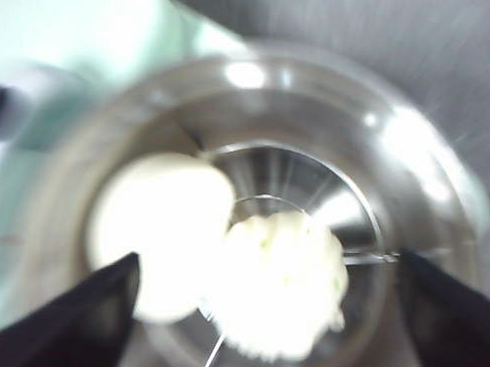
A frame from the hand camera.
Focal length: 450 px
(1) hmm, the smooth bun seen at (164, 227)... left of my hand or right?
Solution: The side of the gripper that the smooth bun seen at (164, 227) is on is the left.
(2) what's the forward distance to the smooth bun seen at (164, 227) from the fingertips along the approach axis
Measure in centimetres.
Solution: Counting only the direction the gripper points, the smooth bun seen at (164, 227) is ahead of the jaw tips by 3.4 cm.
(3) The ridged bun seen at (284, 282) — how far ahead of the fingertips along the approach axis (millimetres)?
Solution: In the pointing direction, the distance still to close between the jaws and the ridged bun seen at (284, 282) is 30 mm.
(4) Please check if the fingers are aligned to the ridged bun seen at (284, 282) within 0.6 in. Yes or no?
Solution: no
